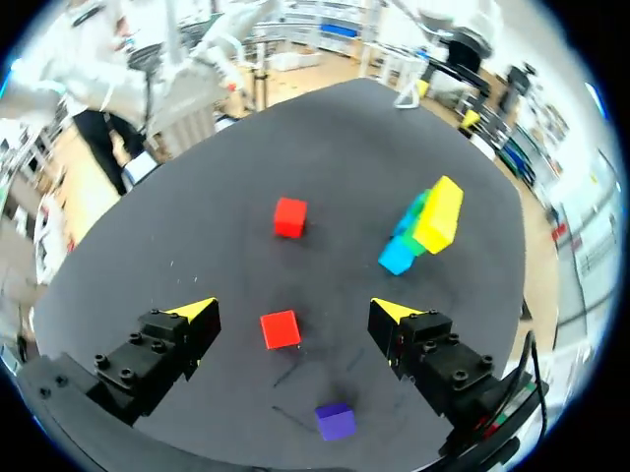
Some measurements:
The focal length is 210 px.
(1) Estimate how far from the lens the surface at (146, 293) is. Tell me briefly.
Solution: Roughly 184 mm.
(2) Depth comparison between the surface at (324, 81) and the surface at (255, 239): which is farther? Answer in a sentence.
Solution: My answer is the surface at (324, 81).
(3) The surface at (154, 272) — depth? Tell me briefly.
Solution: 197 mm, roughly.
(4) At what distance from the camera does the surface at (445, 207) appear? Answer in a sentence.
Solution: It's 170 mm away.
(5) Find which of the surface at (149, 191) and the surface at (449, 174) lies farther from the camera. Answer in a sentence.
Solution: I'd go with the surface at (449, 174).
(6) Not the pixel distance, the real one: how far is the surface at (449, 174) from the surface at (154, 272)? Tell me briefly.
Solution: Estimated: 522 mm.
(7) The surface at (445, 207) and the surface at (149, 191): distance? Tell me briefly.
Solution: About 387 mm apart.
